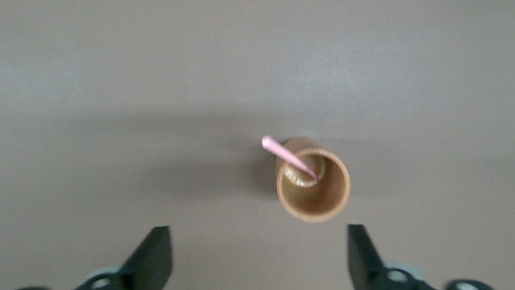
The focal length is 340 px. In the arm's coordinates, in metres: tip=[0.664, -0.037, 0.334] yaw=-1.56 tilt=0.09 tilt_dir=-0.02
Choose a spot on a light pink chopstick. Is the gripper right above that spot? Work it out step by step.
Light pink chopstick: at (271, 144)
Where the gripper would land: (271, 146)
Gap right in the picture ≈ 0.002 m
Gap up in the picture ≈ 0.025 m
Picture right, in the arm's axes = (cos(yaw), sin(yaw)) = (cos(-1.56), sin(-1.56)) = (0.011, -1.000)
Picture up, in the arm's axes = (-sin(yaw), cos(yaw)) = (1.000, 0.011)
Move = gap right * picture right + gap up * picture up = 0.002 * (0.011, -1.000) + 0.025 * (1.000, 0.011) = (0.025, -0.002) m
New position = tip + move = (0.664, -0.037) + (0.025, -0.002) = (0.689, -0.039) m
Distance to move = sqrt(0.025^2 + (-0.002)^2) = 0.025 m
Lined up (within 0.02 m)? 0.025 >= 0.02, so no
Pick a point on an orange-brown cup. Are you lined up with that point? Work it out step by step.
Orange-brown cup: at (311, 201)
Where the gripper would land: (271, 146)
Gap right in the picture ≈ 0.051 m
Gap up in the picture ≈ -0.064 m
Picture right, in the arm's axes = (cos(yaw), sin(yaw)) = (cos(-1.56), sin(-1.56)) = (0.011, -1.000)
Picture up, in the arm's axes = (-sin(yaw), cos(yaw)) = (1.000, 0.011)
Move = gap right * picture right + gap up * picture up = 0.051 * (0.011, -1.000) + (-0.064) * (1.000, 0.011) = (-0.063, -0.052) m
New position = tip + move = (0.664, -0.037) + (-0.063, -0.052) = (0.601, -0.089) m
Distance to move = sqrt((-0.063)^2 + (-0.052)^2) = 0.082 m
Lined up (within 0.02 m)? 0.082 >= 0.02, so no
